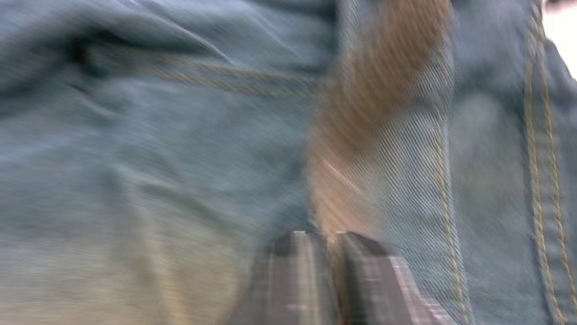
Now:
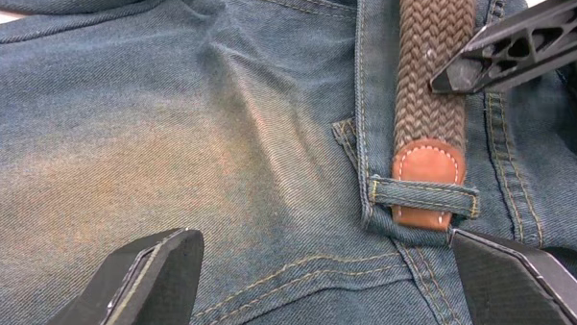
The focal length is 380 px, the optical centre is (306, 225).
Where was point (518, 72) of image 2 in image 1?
moved
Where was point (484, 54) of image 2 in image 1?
moved
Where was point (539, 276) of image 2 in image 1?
on the gripper
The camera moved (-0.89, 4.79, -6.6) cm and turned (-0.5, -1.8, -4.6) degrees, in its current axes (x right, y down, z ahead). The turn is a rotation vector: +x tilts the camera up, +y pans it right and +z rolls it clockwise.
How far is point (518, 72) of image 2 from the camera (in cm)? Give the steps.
In image 1: it moved, so can't triangulate
Estimated depth ≈ 15.5 cm
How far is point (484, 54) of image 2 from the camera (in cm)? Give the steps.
In image 1: it moved, so can't triangulate
Estimated depth ≈ 15.7 cm
